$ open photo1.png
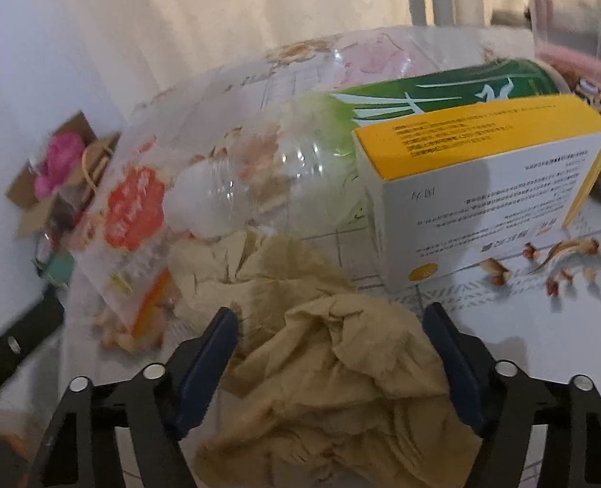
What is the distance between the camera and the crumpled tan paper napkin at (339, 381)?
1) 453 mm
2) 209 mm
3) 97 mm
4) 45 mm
3) 97 mm

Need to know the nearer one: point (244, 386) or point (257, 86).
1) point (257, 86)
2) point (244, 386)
2) point (244, 386)

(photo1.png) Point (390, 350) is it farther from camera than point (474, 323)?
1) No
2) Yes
1) No

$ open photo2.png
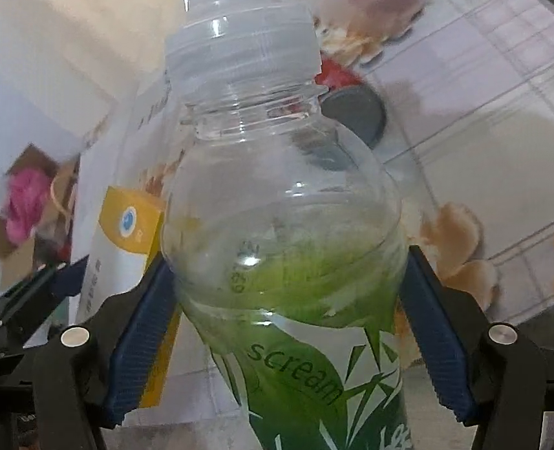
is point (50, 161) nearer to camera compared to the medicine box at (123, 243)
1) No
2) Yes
1) No

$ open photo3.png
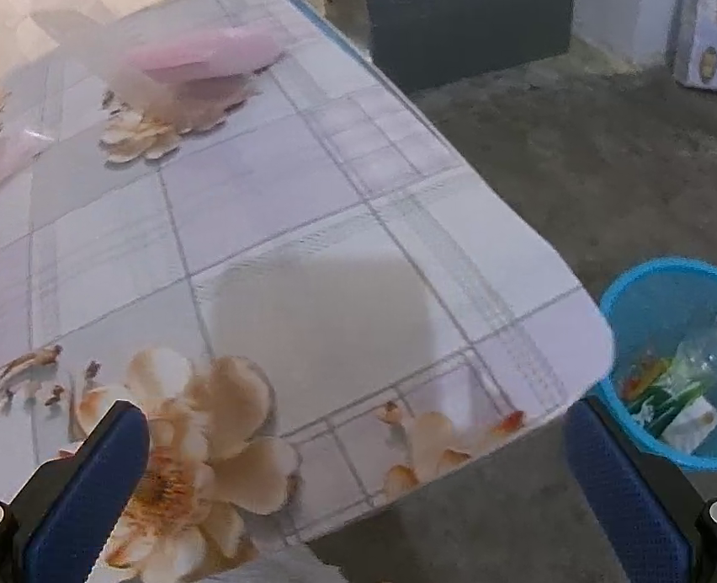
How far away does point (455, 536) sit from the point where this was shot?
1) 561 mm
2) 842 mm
1) 561 mm

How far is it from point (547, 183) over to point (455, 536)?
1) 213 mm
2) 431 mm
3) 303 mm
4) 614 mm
4) 614 mm

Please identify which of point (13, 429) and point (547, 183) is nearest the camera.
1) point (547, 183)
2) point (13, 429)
2) point (13, 429)

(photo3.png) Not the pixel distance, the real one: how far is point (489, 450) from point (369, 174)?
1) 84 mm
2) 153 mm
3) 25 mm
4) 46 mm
2) 153 mm

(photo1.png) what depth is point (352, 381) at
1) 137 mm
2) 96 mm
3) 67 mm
2) 96 mm

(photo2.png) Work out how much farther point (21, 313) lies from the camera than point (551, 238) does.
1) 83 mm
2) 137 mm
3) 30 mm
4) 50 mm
4) 50 mm

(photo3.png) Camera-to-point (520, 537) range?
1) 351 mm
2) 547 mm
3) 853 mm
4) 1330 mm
2) 547 mm

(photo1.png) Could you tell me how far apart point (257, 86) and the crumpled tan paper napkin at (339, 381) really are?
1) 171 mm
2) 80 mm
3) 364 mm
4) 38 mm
3) 364 mm

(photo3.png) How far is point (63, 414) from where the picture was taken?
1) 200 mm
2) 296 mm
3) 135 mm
1) 200 mm

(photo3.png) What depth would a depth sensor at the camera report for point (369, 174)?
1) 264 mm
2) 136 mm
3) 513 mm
1) 264 mm

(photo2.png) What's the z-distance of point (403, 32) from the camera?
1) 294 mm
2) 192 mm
1) 294 mm

